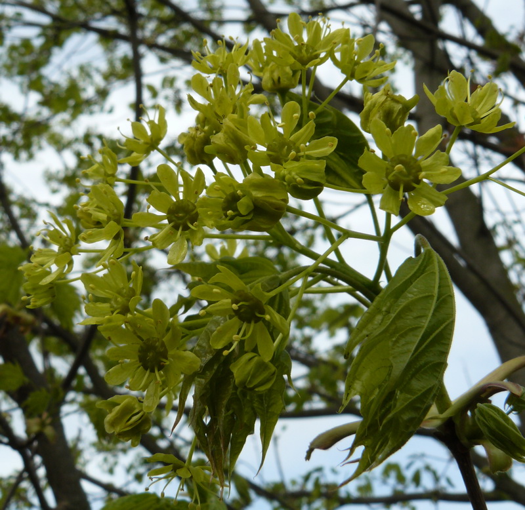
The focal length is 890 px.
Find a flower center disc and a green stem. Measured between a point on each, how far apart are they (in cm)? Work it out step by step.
Flower center disc: pixel (403, 172), depth ≈ 10.2 cm
Green stem: pixel (331, 263), depth ≈ 11.0 cm
Offset in the image plane ≈ 1.3 cm
Depth offset = 11.0 - 10.2 = 0.8 cm
Total distance = √(offset in the image plane² + depth offset²) = √(1.3² + 0.8²) = 1.5 cm
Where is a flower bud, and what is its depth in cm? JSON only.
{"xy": [386, 109], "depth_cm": 11.0}
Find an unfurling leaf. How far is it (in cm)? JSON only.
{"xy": [400, 357], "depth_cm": 9.4}
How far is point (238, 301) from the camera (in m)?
0.101
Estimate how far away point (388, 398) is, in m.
0.095
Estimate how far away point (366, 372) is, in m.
0.096
